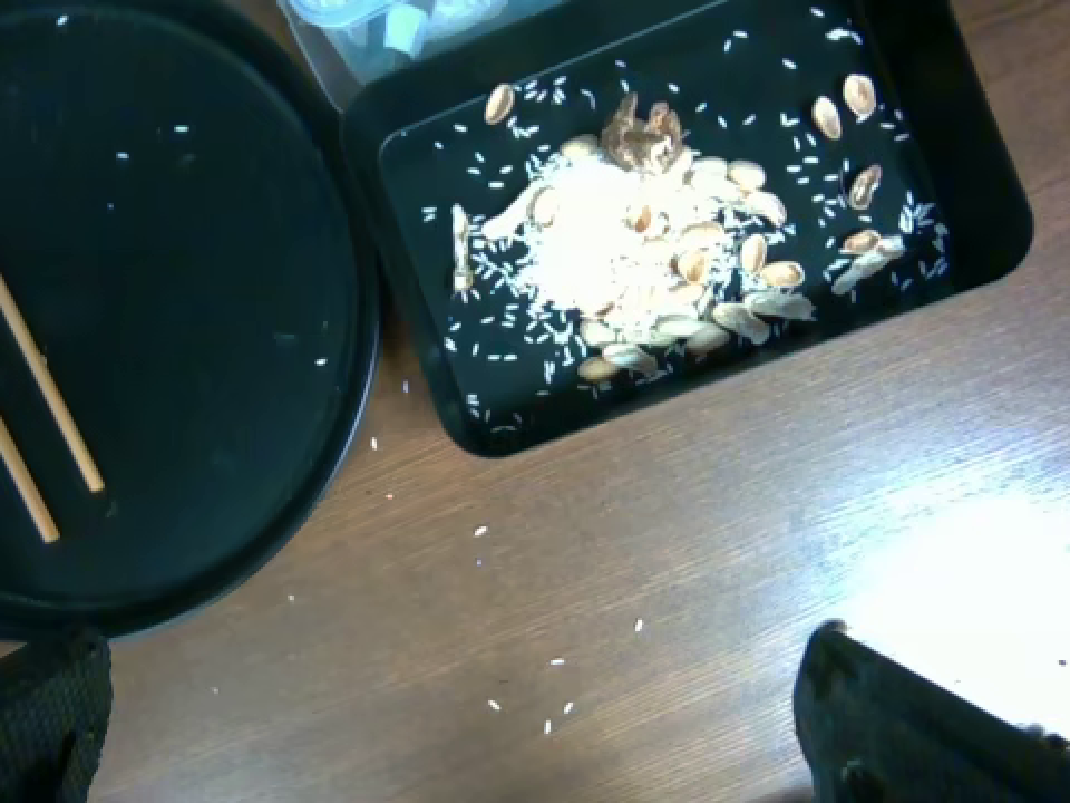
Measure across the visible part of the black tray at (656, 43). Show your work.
Real span ≈ 27.2 cm
Edges: (392, 283), (972, 73)
Apparent span = √((972 − 392)² + (283 − 73)²) = 617 px
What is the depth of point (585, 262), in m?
0.36
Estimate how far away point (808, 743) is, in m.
0.09
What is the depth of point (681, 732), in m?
0.36
